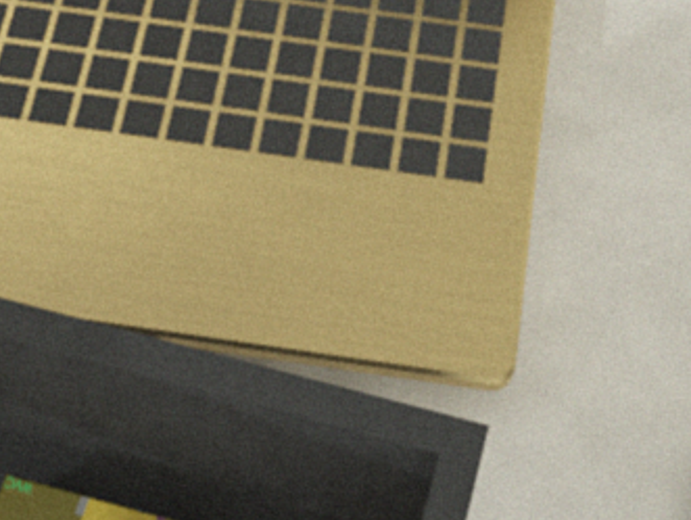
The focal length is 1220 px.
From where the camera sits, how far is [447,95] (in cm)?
50.9

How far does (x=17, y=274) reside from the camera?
0.476 meters

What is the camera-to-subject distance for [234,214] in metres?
0.487

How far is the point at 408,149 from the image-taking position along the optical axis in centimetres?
49.8

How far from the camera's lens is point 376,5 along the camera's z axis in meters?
0.528

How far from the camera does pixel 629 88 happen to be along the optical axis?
0.528 meters

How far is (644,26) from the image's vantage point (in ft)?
1.775

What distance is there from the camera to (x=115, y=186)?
0.492 m

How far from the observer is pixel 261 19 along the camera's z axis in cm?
52.4
